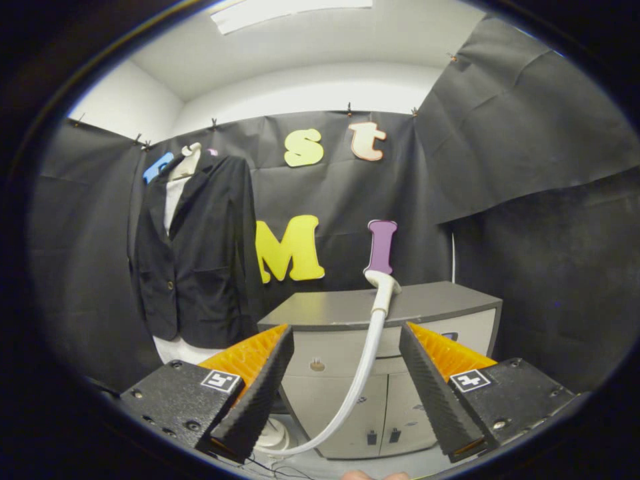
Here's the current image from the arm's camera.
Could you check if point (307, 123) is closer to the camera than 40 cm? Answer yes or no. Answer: no
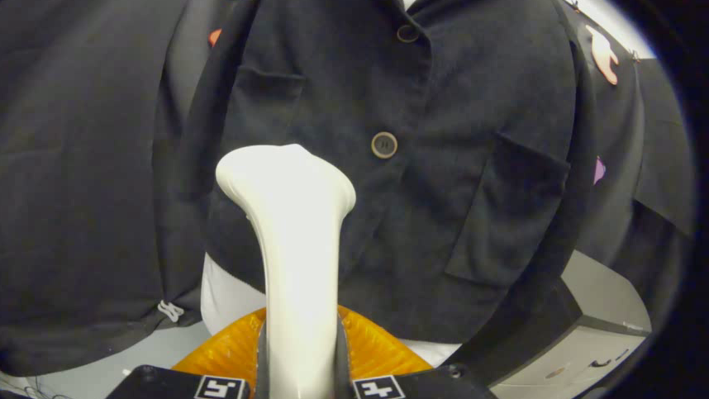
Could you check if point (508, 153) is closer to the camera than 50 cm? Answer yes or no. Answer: yes
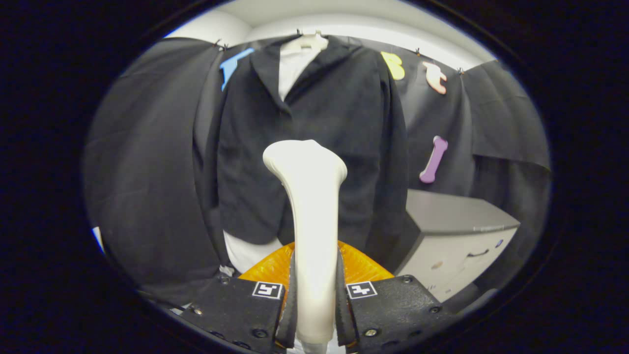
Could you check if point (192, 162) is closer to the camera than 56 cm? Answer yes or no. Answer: no
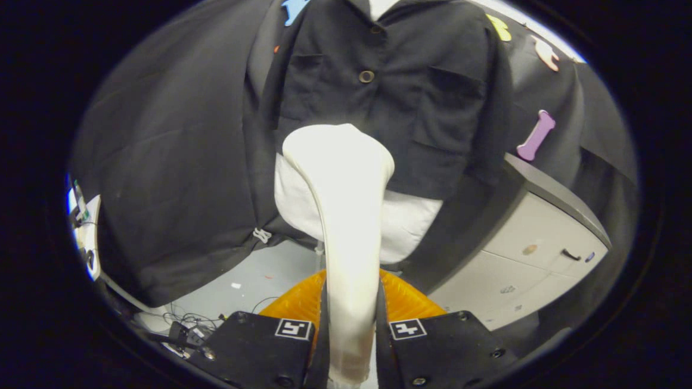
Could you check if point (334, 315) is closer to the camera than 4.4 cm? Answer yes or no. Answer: no
